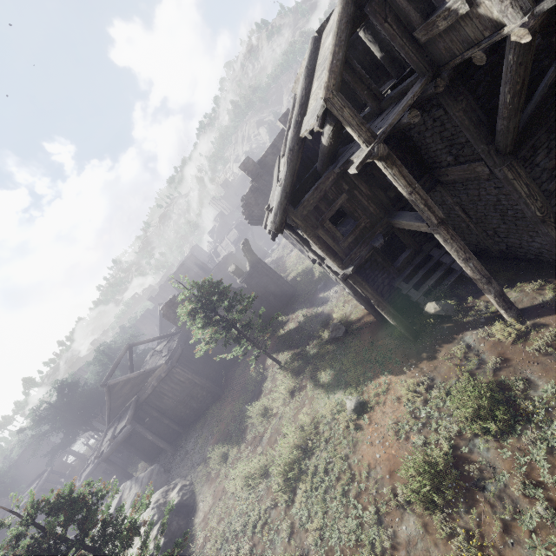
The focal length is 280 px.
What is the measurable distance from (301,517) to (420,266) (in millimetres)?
11366

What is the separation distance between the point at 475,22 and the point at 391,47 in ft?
21.5

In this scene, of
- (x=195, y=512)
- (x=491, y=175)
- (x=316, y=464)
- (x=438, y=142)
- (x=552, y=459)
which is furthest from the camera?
(x=195, y=512)

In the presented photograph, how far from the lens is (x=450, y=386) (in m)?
9.07

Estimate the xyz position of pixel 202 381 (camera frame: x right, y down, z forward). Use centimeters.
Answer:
(-623, 860, 2303)

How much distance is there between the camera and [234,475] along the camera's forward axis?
13609 mm

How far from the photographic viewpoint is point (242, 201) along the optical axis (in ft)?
80.9

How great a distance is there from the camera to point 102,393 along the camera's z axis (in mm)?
44094

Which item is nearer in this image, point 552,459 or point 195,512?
point 552,459

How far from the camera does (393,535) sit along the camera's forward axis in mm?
7484

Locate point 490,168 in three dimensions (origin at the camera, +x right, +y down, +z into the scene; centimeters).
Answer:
(595, -305, 778)

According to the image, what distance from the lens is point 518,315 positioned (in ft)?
28.6

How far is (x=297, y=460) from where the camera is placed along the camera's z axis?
11.8 m

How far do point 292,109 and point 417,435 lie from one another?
552 inches

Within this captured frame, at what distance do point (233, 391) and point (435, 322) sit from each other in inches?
647

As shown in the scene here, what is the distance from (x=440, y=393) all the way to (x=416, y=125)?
861 cm

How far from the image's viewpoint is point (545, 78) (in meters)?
6.41

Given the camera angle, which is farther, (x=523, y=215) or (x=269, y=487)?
(x=269, y=487)

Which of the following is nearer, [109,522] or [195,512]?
[109,522]

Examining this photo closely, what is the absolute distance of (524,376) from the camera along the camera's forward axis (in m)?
7.67

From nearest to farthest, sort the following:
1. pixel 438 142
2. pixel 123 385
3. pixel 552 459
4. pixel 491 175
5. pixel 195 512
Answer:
pixel 552 459 → pixel 491 175 → pixel 438 142 → pixel 195 512 → pixel 123 385

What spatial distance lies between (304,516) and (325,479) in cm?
133

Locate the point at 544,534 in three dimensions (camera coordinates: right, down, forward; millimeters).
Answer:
(5309, 5119, 5543)
